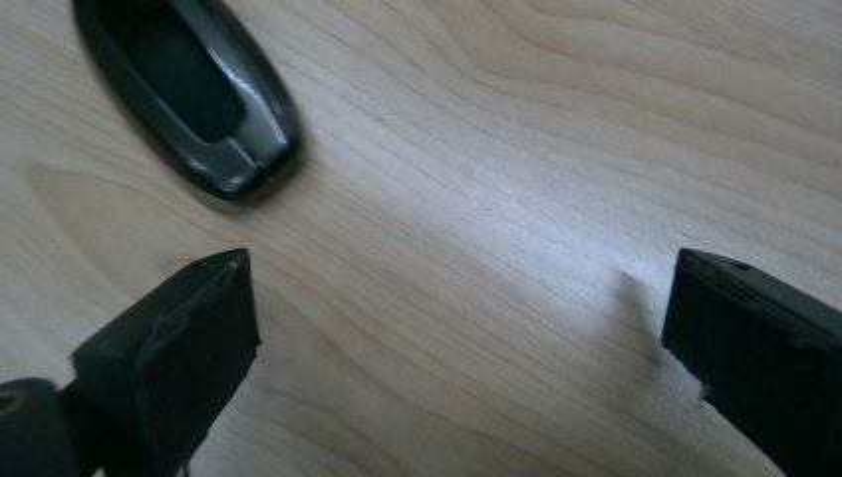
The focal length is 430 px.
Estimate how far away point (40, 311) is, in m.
0.120
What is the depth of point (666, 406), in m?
0.100
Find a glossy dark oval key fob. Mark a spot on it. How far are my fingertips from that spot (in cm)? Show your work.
Where the fingertips would meet: pixel (454, 263), depth ~ 11.2 cm
Glossy dark oval key fob: pixel (183, 64), depth ~ 11.3 cm
Forward = object depth - fingertip depth = 11.3 - 11.2 = 0.1 cm
Right of the fingertips ~ -7.1 cm
Down from the fingertips ~ -5.2 cm
Straight-line distance = sqrt(forward**2 + right**2 + down**2) = sqrt(0.1**2 + (-7.1)**2 + (-5.2)**2) = 8.8 cm
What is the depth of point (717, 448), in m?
0.098
